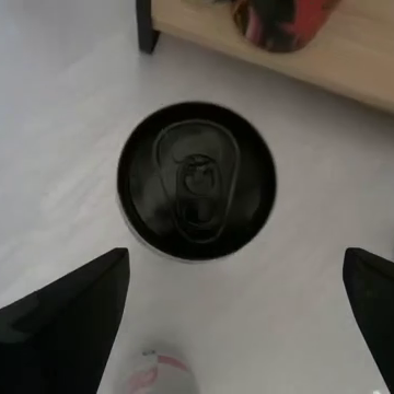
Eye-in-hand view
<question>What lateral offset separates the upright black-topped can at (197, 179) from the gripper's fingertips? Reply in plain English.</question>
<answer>Estimate: 1.1 centimetres left.</answer>
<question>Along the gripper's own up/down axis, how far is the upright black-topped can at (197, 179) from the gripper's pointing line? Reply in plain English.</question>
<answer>2.2 centimetres up.</answer>
